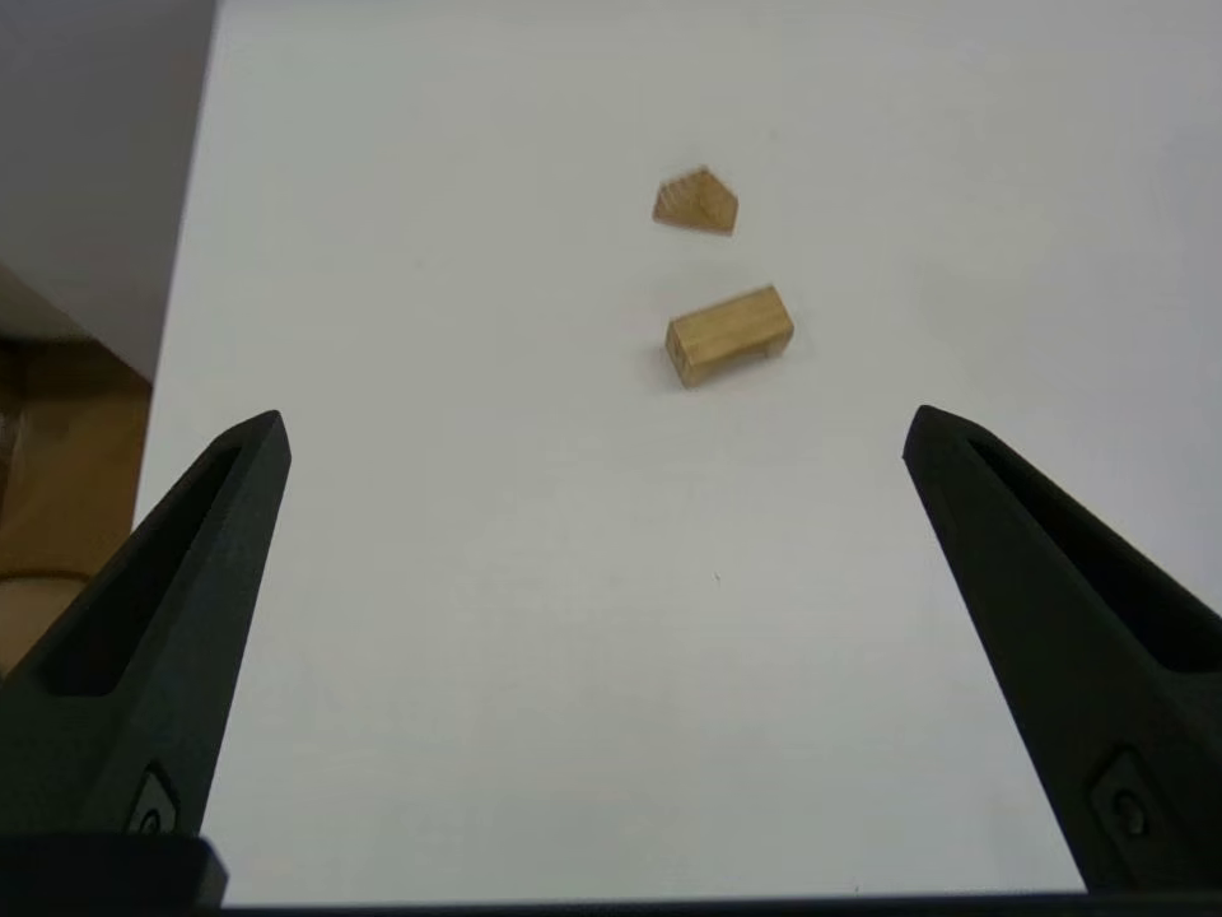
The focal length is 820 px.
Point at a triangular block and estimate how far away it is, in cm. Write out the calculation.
Location: (696, 204)
Edge pixels: (658, 190), (738, 206)
Apparent span = √((738 − 658)² + (206 − 190)²) = 82 px
Physical span ≈ 4.8 cm
Distance from the camera = focal length × physical span ÷ apparent span = 820 × 4.8 ÷ 82 = 48.0 cm
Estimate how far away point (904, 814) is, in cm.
38.3
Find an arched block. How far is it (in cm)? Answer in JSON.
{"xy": [728, 336], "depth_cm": 42.9}
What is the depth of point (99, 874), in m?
0.057
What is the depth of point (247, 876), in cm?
38.6
